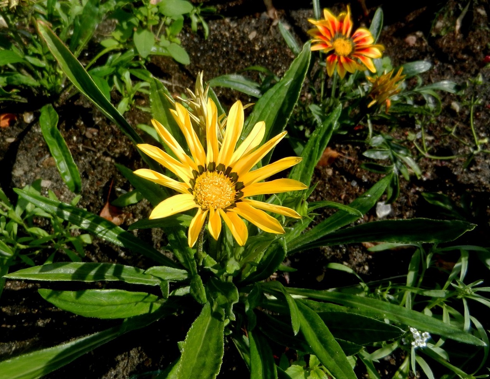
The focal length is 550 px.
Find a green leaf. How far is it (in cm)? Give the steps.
Pixel: (392, 314)
Endpoints: (287, 287), (483, 343)
Span in pixels = √((483 - 287)² + (343 - 287)²) = 204 px
Physical span ≈ 10.6 cm
Distance from the camera = focal length × physical span / span in pixels = 550 × 10.6 / 204 = 28.6 cm
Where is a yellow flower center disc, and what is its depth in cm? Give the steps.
Pixel: (214, 190)
Endpoints: (195, 184), (234, 197)
Span in pixels = √((234 - 195)² + (197 - 184)²) = 41 px
Physical span ≈ 1.9 cm
Distance from the camera = focal length × physical span / span in pixels = 550 × 1.9 / 41 = 25.5 cm
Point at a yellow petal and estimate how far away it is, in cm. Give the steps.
Pixel: (211, 132)
Endpoints: (210, 98), (212, 161)
Span in pixels = √((212 - 210)² + (161 - 98)²) = 63 px
Physical span ≈ 2.8 cm
Distance from the camera = focal length × physical span / span in pixels = 550 × 2.8 / 63 = 24.4 cm
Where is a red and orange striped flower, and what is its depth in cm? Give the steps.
Pixel: (343, 44)
Endpoints: (310, 18), (375, 68)
Span in pixels = √((375 - 310)² + (68 - 18)²) = 82 px
Physical span ≈ 5.3 cm
Distance from the camera = focal length × physical span / span in pixels = 550 × 5.3 / 82 = 35.5 cm
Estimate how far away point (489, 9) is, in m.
0.497
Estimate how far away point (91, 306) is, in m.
0.264
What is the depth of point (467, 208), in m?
0.381
